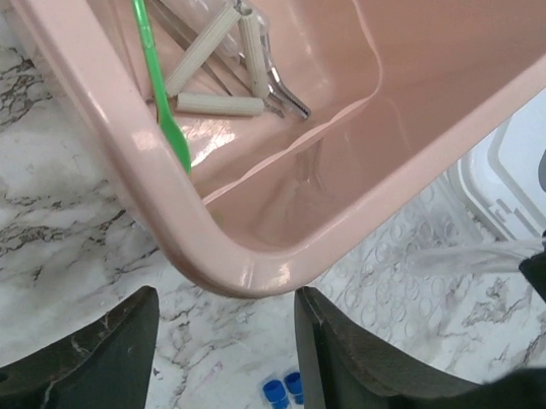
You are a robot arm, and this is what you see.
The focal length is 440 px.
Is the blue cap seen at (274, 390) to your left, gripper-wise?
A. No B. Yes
A. No
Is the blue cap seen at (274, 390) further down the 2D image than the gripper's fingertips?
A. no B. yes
B. yes
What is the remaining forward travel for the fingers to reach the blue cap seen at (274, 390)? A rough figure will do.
1 inch
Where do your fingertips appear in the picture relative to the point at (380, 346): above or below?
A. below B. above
B. above
